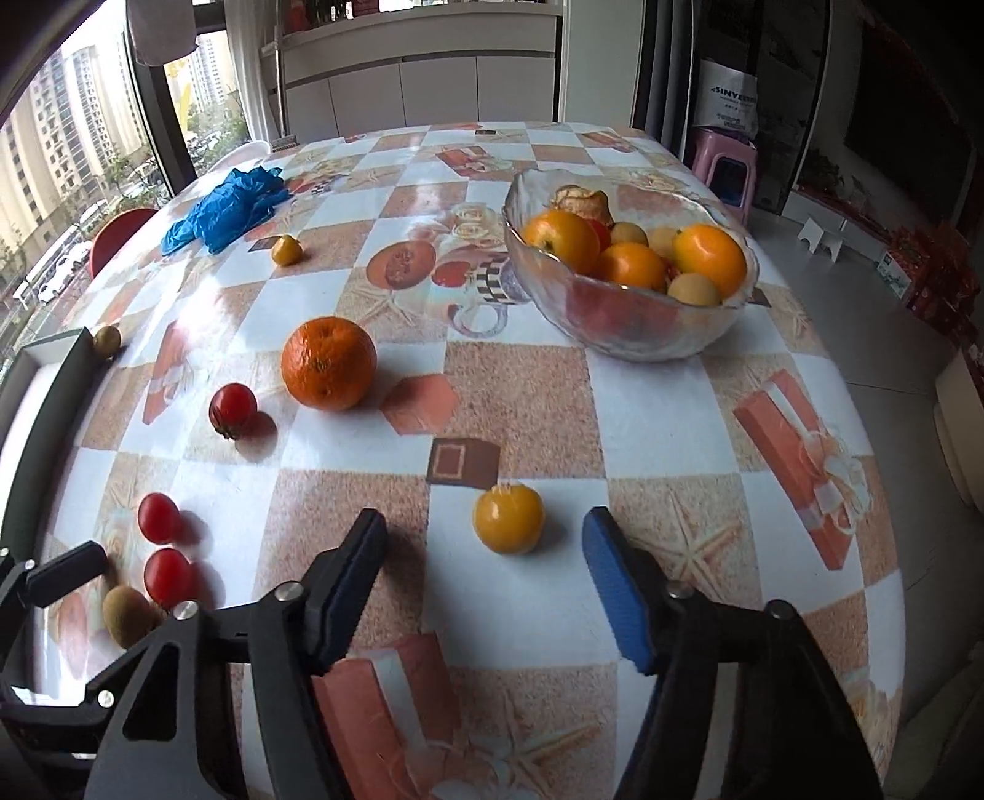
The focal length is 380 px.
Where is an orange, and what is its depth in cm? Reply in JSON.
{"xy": [329, 357], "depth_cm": 12.9}
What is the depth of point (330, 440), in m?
0.143
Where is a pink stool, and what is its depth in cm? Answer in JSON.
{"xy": [722, 159], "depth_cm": 99.9}
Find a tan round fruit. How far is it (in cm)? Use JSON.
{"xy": [695, 290], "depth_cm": 12.8}
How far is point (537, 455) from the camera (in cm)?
13.9
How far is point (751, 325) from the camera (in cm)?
17.2
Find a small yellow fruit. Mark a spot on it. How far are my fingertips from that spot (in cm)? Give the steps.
Where the fingertips would meet: at (485, 524), depth ≈ 12.9 cm
Small yellow fruit: at (507, 517), depth ≈ 10.6 cm
Ahead = object depth - fingertip depth = 10.6 - 12.9 = -2.3 cm
Right of the fingertips ≈ 0.6 cm
Down from the fingertips ≈ -0.9 cm
Distance = √(ahead² + right² + down²) = √((-2.3)² + 0.6² + (-0.9)²) = 2.5 cm
